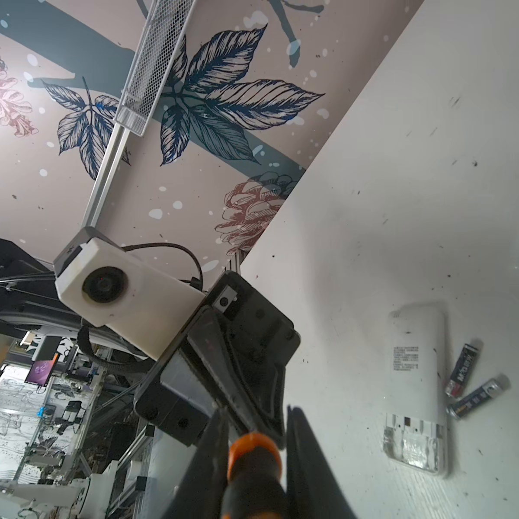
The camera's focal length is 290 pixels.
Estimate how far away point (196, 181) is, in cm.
69.4
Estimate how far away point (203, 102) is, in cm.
60.0
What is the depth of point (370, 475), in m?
0.278
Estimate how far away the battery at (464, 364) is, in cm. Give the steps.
True span: about 4.2 cm
Edges: (451, 396), (473, 346)
Span in the image = sqrt((473 - 451)^2 + (396 - 346)^2) = 55 px
Distance from the camera = focal length * true span / span in the image = 290 * 4.2 / 55 = 22.1 cm
